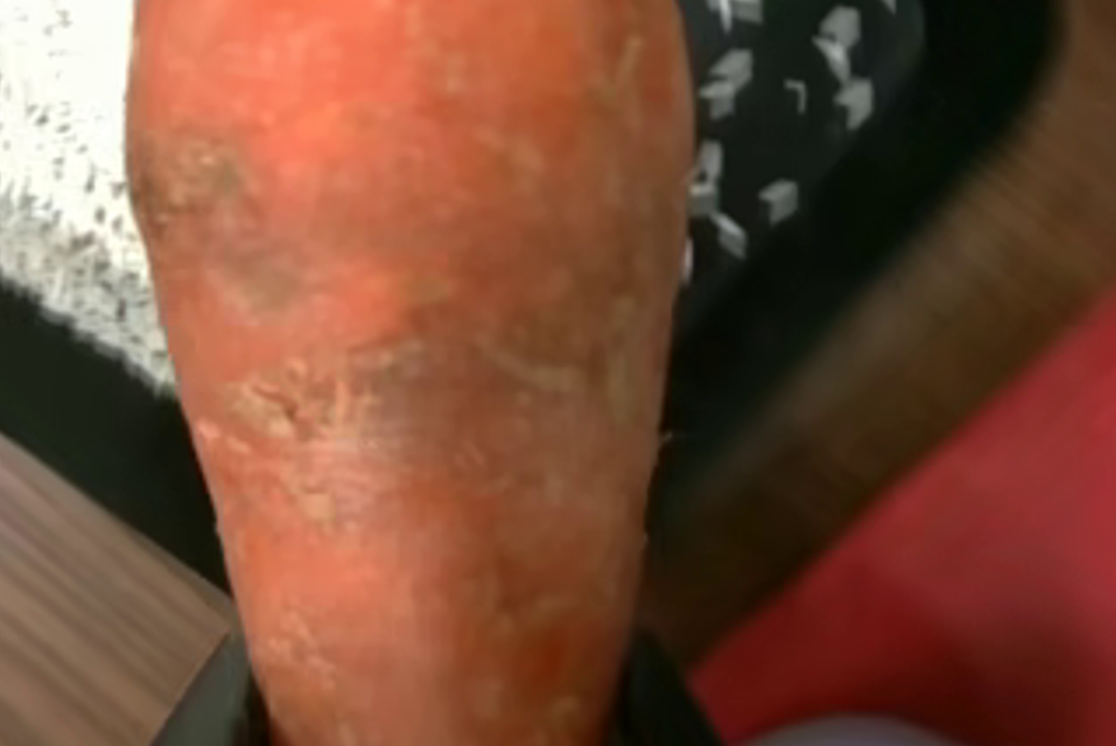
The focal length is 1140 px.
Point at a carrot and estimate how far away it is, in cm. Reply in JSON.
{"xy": [414, 75], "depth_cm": 6.9}
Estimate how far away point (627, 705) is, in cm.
7.8
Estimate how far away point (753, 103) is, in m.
0.23
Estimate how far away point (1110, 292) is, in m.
0.24
